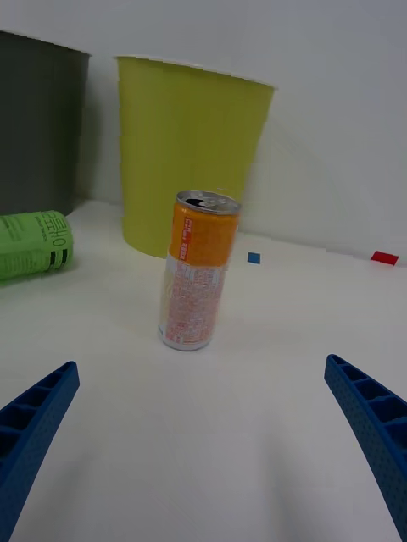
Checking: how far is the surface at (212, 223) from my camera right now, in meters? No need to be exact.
About 0.24 m

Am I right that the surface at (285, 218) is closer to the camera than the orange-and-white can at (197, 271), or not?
Nope

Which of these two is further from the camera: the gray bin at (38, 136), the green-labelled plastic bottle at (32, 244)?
The gray bin

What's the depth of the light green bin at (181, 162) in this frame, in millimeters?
About 383 mm

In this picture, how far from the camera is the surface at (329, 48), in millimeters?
About 467 mm

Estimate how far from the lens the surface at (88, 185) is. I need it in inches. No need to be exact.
About 24 in

